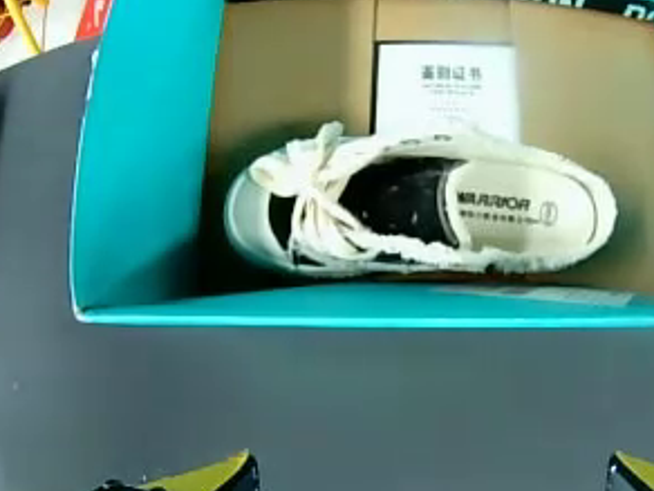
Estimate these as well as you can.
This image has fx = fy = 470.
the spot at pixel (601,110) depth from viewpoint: 318 mm
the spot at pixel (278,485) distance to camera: 351 mm
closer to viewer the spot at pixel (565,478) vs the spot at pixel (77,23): The spot at pixel (565,478)
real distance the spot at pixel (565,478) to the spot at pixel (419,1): 411 mm
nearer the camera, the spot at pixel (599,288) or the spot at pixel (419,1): The spot at pixel (599,288)
